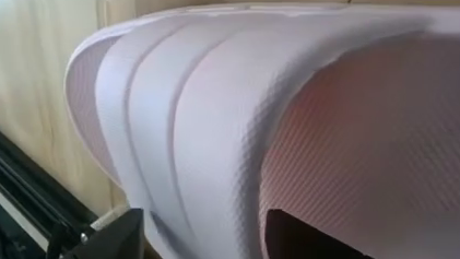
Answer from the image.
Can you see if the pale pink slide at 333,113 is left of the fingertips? No
